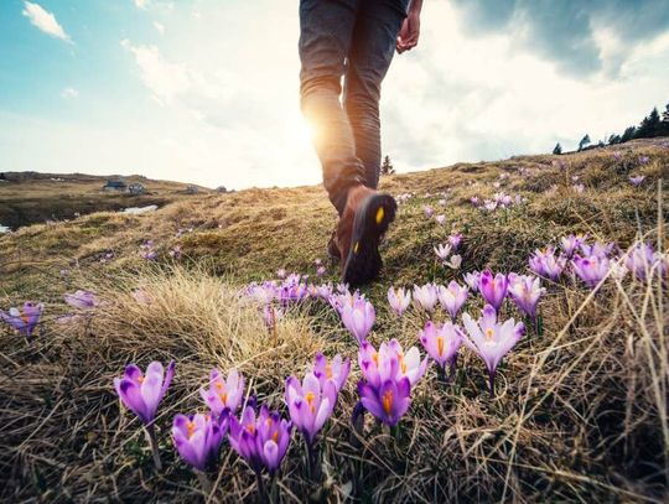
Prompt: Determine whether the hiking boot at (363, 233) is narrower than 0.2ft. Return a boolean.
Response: false

